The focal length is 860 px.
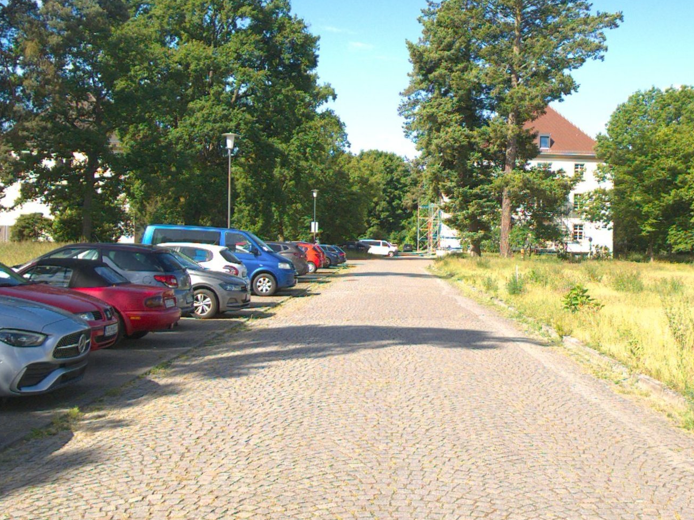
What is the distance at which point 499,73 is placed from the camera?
62504mm

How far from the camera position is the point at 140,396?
30.0ft

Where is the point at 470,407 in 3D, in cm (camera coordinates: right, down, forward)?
(116, 133, 811)

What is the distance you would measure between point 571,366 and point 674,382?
1.95m

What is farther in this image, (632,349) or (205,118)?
(205,118)

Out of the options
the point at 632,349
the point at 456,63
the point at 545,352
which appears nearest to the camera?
the point at 632,349

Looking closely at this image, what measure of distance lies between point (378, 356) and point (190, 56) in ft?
212

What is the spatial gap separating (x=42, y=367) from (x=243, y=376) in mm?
2458

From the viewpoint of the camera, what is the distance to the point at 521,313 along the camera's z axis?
19827mm

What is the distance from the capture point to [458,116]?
66.7 meters

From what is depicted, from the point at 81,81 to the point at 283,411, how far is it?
63236 mm

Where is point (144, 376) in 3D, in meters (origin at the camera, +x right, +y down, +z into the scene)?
(-2.39, 1.33, 10.55)

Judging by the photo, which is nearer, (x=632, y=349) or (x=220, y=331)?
(x=632, y=349)

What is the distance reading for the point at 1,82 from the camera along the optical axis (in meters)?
53.1

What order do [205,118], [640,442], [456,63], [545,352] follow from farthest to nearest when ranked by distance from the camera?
[205,118] → [456,63] → [545,352] → [640,442]

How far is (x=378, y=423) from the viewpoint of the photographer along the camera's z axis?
23.8ft

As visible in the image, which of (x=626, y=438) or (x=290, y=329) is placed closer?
(x=626, y=438)

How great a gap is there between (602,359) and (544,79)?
2172 inches

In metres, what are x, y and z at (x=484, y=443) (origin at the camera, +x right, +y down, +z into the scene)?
(1.06, 1.35, 6.65)

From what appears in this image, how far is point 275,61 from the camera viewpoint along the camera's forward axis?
77.3 metres

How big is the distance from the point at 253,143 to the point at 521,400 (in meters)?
65.6

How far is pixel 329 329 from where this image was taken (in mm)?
15468

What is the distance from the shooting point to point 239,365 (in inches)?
435
